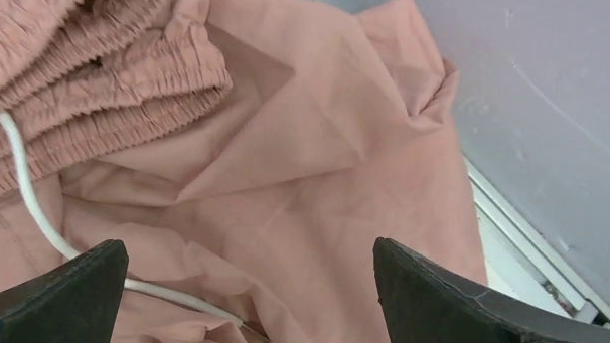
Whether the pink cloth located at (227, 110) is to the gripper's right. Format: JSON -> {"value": false}
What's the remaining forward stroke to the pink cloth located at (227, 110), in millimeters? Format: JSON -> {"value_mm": 88}
